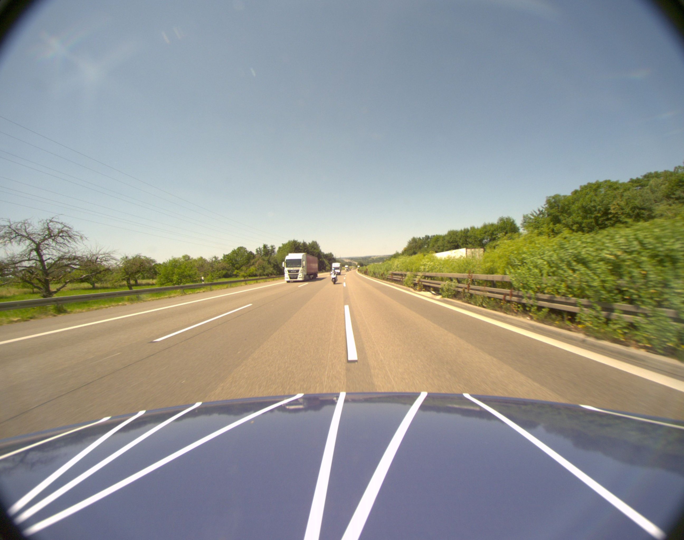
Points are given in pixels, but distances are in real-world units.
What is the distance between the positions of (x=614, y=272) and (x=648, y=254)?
1.81ft

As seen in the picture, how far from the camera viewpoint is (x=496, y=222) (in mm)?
52799

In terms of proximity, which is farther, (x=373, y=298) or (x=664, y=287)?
(x=373, y=298)

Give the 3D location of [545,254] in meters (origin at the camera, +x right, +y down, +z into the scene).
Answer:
(5.21, -0.47, 6.19)

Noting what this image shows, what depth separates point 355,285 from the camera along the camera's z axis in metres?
23.4

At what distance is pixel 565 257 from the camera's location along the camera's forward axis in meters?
5.33

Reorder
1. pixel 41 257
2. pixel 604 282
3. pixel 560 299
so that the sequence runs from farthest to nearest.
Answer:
pixel 41 257
pixel 560 299
pixel 604 282

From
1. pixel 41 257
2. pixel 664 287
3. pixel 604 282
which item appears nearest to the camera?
pixel 664 287

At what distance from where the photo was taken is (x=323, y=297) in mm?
14417

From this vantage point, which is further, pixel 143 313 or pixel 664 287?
pixel 143 313

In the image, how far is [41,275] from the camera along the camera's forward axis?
905 inches

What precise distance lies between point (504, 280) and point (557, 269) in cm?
229

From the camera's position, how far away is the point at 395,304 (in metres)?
11.0

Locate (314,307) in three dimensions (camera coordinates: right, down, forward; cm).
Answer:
(-127, 153, 1043)

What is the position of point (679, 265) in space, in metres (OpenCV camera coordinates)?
(4.92, -0.11, 3.51)

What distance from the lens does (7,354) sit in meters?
5.48

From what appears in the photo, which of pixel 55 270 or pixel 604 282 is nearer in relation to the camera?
pixel 604 282

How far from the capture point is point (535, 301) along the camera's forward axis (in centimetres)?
599

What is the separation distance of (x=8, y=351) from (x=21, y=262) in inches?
1095

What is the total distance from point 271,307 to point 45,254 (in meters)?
32.3

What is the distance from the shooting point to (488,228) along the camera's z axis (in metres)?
53.0

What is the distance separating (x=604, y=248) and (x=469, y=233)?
61.0 m

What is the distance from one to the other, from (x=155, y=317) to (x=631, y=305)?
1360cm
